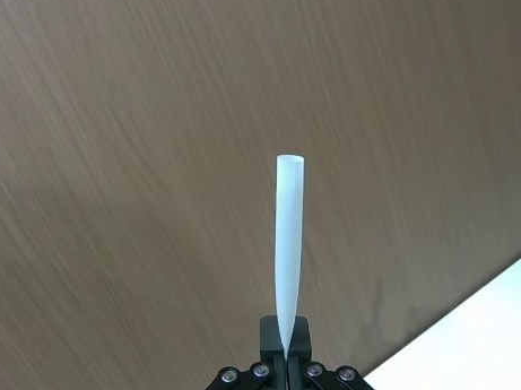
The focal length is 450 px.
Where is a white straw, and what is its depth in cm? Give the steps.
Pixel: (288, 189)
Endpoints: (284, 355), (290, 155)
Apparent size = sqrt((290 - 284)^2 + (355 - 155)^2) = 200 px
Physical size ≈ 7.2 cm
Depth = focal length * physical size / apparent size = 450 * 7.2 / 200 = 16.2 cm
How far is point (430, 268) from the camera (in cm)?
53.3
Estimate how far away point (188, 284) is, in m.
0.404
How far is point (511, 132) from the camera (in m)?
0.555
